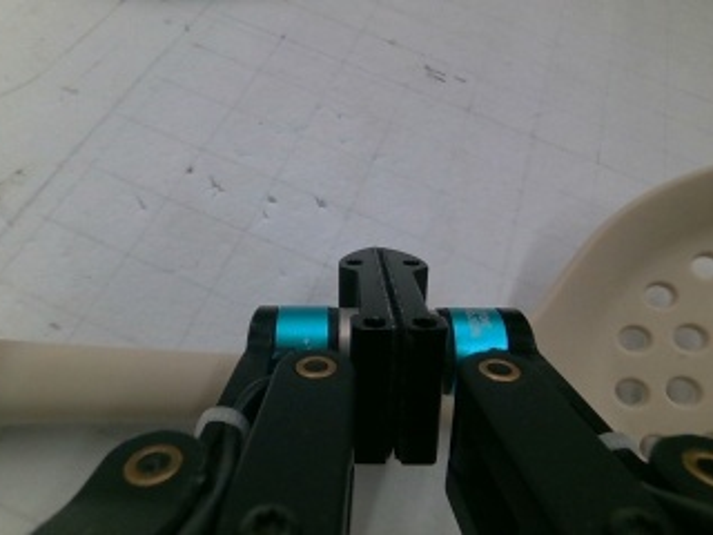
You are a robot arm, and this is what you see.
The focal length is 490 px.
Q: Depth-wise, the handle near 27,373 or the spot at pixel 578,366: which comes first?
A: The handle near 27,373
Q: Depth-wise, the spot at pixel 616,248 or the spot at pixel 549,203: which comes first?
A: The spot at pixel 616,248
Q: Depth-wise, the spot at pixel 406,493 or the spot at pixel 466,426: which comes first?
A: The spot at pixel 466,426
